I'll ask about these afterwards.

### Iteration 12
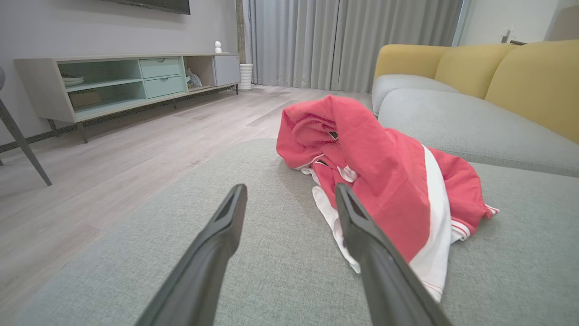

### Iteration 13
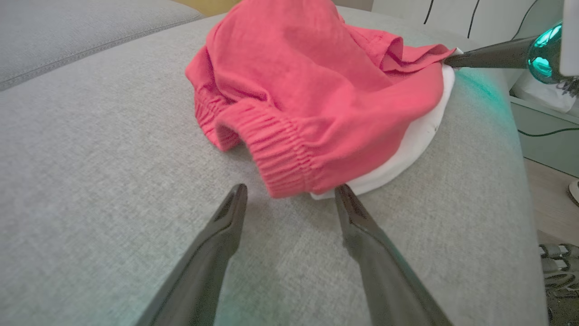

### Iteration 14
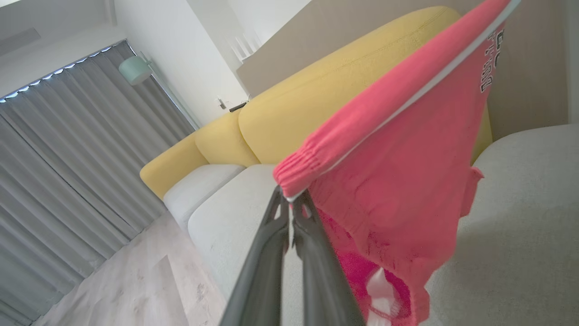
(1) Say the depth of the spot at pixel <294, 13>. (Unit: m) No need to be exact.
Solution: It's 1.18m away.
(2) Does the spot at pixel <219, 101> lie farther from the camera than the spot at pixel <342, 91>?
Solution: Yes
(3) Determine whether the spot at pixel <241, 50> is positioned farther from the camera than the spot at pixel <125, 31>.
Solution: No
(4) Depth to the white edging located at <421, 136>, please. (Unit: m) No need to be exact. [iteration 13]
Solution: The camera is 0.15m from the white edging located at <421, 136>.
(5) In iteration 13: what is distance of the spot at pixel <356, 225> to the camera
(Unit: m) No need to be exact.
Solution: Roughly 0.08m from the viewpoint.
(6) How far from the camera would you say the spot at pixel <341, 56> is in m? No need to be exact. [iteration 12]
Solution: I'd say 3.21m.
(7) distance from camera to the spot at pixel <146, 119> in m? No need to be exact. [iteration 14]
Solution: Roughly 2.78m from the viewpoint.
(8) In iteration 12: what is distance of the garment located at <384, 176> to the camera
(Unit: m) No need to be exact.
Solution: Maybe 0.20m.
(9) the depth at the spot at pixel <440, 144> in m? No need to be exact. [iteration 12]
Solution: 0.59m, roughly.
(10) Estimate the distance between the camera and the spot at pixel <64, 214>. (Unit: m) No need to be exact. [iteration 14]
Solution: 2.35m from the camera.
